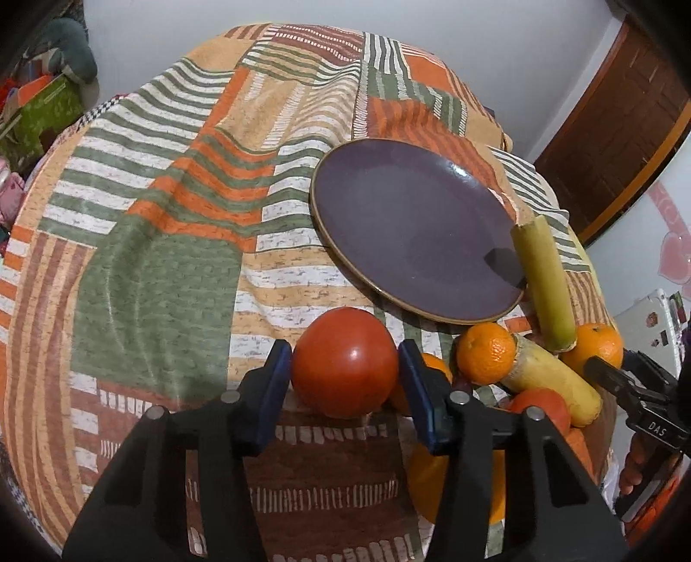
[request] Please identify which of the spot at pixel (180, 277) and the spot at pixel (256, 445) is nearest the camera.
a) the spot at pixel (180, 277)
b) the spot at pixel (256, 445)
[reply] b)
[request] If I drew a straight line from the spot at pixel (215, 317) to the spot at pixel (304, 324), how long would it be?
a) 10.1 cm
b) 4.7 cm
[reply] b)
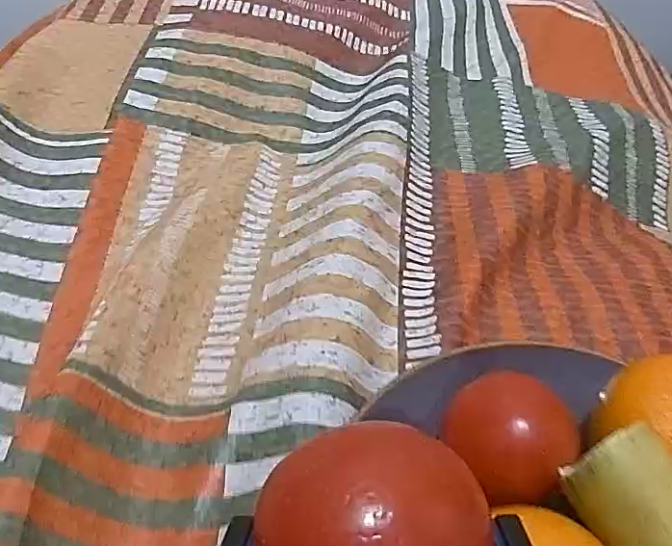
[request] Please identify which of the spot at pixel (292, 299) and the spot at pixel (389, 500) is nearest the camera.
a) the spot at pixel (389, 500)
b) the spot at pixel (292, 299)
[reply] a)
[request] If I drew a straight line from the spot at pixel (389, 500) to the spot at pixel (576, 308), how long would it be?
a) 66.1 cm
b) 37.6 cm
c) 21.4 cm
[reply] c)
